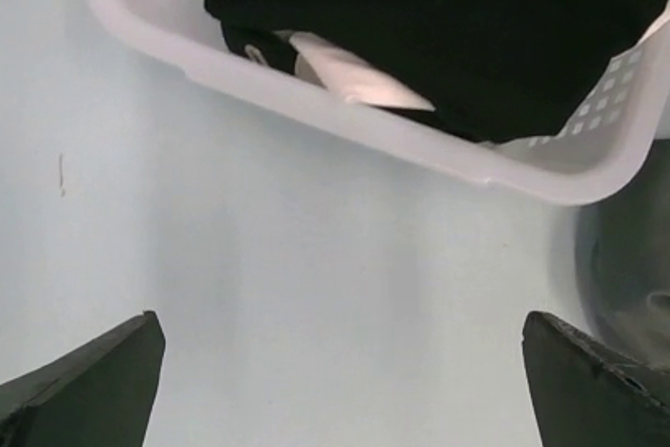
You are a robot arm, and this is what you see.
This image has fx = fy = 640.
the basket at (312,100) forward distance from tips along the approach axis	15 centimeters.
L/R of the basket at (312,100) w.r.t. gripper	Left.
